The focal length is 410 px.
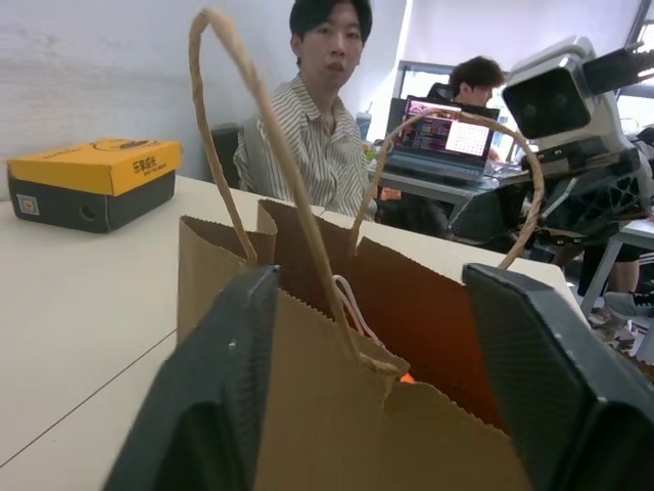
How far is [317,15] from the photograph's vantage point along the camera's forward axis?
0.881 metres

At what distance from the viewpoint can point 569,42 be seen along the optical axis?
0.223 meters

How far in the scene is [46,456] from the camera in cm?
24.6

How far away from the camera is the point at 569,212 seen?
233 millimetres

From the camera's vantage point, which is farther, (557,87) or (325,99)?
(325,99)

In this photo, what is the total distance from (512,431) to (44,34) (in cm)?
83.3

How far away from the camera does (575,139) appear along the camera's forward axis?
0.781ft

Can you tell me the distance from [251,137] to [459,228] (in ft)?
2.439

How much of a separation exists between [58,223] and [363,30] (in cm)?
73.5

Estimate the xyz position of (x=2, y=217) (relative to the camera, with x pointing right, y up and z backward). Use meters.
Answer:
(-0.450, 0.041, -0.550)

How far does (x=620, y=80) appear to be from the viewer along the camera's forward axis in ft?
0.690

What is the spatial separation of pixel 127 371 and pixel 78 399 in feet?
0.131

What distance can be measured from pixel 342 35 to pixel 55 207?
671 millimetres

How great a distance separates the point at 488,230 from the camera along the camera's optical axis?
0.245 meters

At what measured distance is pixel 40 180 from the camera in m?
0.531

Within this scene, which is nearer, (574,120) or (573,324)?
(573,324)

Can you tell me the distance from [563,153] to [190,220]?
0.224m

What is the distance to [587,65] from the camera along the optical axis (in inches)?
8.39

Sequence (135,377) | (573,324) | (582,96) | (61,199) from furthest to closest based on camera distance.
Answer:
(61,199) → (135,377) → (582,96) → (573,324)

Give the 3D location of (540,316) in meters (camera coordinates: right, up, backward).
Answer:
(0.036, -0.012, -0.069)

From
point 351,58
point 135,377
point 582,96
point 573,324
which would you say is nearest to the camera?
point 573,324

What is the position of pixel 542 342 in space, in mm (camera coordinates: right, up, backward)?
(35, -16, -66)
